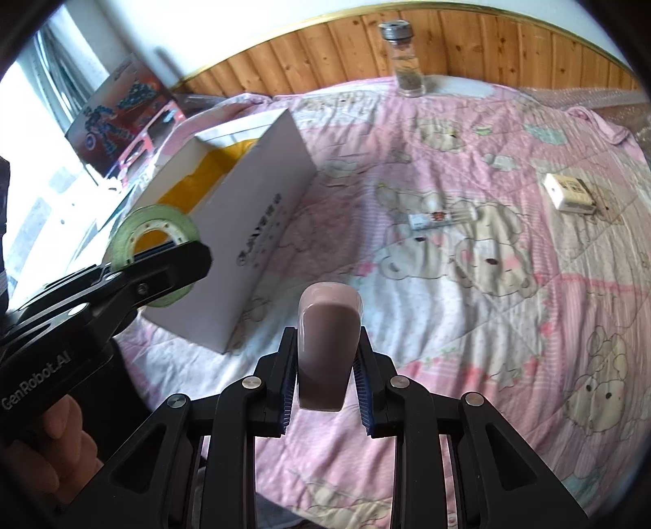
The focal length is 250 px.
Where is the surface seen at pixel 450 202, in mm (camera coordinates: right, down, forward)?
(158, -83, 272)

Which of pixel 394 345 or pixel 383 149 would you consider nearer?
pixel 394 345

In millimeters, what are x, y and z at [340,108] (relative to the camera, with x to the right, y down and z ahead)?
(44, -372, 492)

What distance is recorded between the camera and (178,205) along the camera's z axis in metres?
0.39

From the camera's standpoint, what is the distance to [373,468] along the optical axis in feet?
0.54

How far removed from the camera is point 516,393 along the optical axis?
15.2 cm

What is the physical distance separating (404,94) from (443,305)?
1.652 feet

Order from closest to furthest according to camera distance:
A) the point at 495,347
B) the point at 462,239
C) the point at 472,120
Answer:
the point at 495,347 → the point at 462,239 → the point at 472,120

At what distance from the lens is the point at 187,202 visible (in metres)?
0.41

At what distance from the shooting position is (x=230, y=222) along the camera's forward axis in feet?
0.80

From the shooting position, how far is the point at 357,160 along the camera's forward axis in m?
0.37

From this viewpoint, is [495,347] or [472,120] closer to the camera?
[495,347]

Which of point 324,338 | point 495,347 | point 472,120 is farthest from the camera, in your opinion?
point 472,120

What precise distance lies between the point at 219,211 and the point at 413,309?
211mm

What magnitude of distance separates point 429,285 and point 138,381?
414 millimetres

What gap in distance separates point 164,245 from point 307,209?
0.26 meters

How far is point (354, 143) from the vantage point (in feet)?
1.29

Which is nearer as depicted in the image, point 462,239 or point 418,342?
point 418,342

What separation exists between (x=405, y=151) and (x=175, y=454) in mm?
414

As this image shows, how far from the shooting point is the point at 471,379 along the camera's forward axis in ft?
0.57

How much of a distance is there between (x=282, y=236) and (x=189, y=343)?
0.19m

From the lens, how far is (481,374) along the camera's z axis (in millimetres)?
174

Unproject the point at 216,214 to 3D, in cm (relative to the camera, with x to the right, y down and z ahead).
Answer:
(-10.2, -5.5, 22.5)
